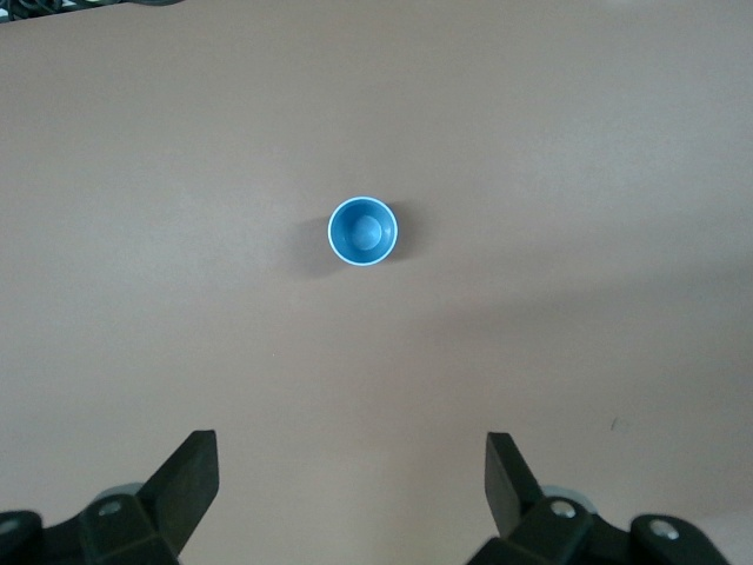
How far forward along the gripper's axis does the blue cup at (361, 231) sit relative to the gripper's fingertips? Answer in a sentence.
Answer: Only counting the approach direction, the blue cup at (361, 231) is forward of the fingertip plane by 436 mm.
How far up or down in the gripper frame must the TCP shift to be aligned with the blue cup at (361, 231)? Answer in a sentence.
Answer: To line the gripper up with the blue cup at (361, 231) in its own frame, it must move 97 mm up.
